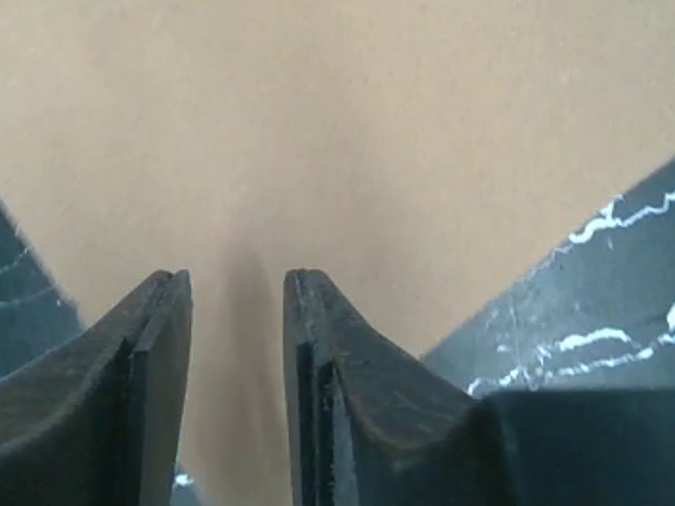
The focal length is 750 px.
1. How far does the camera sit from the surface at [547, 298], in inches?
12.2 in
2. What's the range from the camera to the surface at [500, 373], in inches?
12.3 in
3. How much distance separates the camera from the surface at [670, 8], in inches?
9.2 in
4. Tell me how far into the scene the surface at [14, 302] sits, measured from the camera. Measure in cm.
32.6 cm
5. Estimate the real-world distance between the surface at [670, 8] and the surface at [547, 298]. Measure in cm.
12.1 cm
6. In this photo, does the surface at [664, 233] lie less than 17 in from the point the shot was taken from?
Yes
